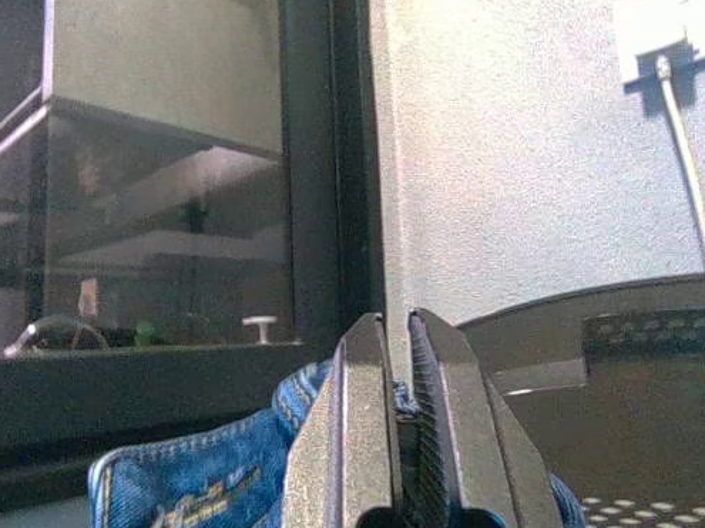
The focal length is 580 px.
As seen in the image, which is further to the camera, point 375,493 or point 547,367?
point 547,367

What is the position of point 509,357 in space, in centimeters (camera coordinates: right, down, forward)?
(11.4, 6.8, 42.3)

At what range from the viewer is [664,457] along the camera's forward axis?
1.143 ft

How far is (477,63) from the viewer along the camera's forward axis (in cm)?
60.6

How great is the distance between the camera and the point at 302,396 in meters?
0.124

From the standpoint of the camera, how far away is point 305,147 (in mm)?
672

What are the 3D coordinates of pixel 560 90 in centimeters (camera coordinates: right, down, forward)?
(19.3, -16.2, 53.6)

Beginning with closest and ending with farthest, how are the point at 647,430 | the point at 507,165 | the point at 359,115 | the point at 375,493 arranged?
the point at 375,493
the point at 647,430
the point at 507,165
the point at 359,115

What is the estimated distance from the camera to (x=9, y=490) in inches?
15.00

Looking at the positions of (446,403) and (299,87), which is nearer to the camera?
(446,403)

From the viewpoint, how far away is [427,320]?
3.95 inches

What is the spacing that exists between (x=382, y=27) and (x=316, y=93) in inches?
4.52

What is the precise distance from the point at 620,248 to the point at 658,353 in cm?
16.6

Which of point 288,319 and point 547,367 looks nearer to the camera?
point 547,367

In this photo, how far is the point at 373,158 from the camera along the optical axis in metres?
0.676

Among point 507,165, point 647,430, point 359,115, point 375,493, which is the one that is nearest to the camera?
point 375,493

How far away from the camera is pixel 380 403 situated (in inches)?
3.14

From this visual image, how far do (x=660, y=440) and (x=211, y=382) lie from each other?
0.357 metres

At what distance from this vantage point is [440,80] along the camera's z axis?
640 millimetres

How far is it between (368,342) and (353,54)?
0.653 m

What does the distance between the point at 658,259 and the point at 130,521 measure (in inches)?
18.33

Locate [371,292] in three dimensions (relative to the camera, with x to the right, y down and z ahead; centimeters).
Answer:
(2.1, 3.2, 66.1)

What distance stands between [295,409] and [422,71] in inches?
23.64
